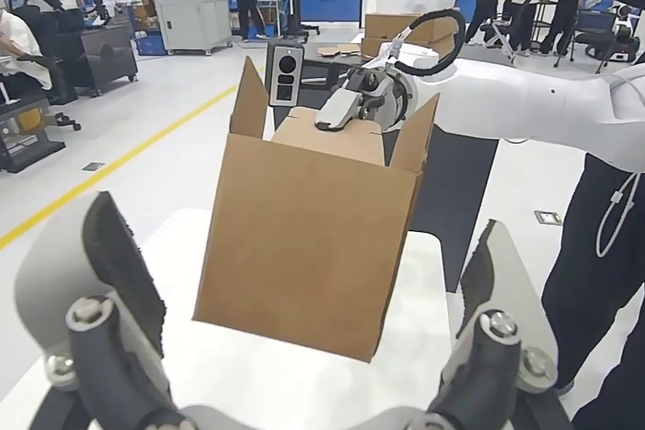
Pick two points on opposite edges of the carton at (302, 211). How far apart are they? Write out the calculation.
True span ≈ 7.9 cm
Endpoints: (216, 193), (406, 233)
Span in pixels = √((406 − 216)² + (233 − 193)²) = 194 px
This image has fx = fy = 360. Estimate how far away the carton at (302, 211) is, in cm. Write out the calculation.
Depth = focal length × true span / span in pixels = 360 × 7.9 / 194 = 14.7 cm
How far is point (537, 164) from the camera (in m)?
2.447
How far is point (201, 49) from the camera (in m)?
5.896
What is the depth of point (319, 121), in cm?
27.5
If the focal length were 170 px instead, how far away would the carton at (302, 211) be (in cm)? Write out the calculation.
Depth = focal length × true span / span in pixels = 170 × 7.9 / 194 = 6.9 cm
